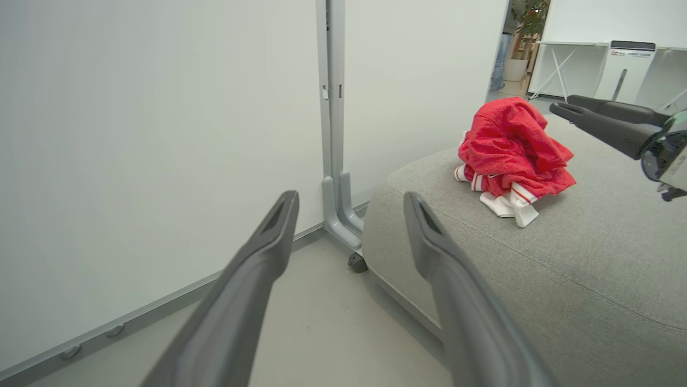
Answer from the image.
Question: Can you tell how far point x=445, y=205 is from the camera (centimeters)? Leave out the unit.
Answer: 46.6

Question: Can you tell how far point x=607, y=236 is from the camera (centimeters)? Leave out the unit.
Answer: 35.1

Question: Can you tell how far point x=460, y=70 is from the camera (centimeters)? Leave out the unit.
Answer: 103.4

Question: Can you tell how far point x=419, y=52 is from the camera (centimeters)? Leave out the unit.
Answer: 84.2

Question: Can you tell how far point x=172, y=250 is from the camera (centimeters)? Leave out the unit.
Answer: 55.6

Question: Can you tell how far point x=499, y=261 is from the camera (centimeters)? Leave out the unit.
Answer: 38.4

